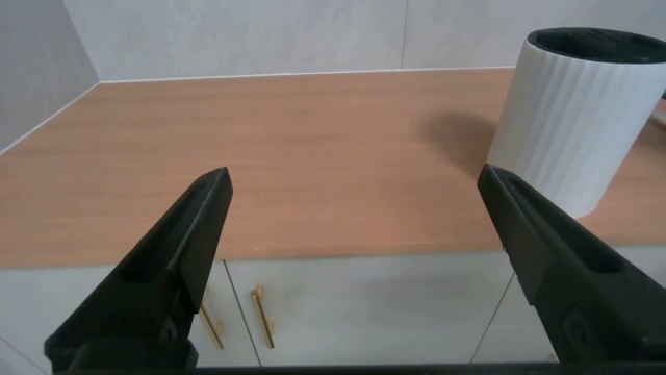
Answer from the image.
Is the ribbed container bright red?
No, it's white.
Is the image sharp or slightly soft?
Slightly soft.
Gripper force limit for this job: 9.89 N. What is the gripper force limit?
9.89 N
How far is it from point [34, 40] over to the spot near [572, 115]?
about 95.4cm
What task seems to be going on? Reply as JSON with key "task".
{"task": "unclear; the open gripper is held over a mostly empty counter"}
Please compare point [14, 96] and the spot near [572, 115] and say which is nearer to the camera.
the spot near [572, 115]
